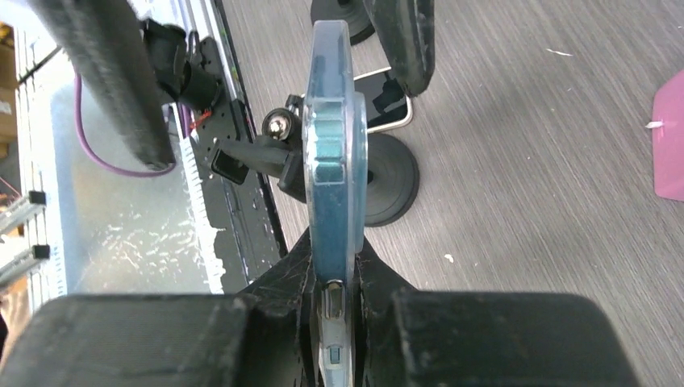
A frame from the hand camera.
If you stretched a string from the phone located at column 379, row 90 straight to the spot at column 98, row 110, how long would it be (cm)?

The distance is about 58.4 cm.

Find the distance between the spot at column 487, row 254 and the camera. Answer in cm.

It's roughly 36.1 cm from the lens.

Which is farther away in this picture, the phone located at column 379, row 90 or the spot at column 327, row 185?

The phone located at column 379, row 90 is the farther one.

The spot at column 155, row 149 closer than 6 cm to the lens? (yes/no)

No

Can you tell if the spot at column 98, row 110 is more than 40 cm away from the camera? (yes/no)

Yes

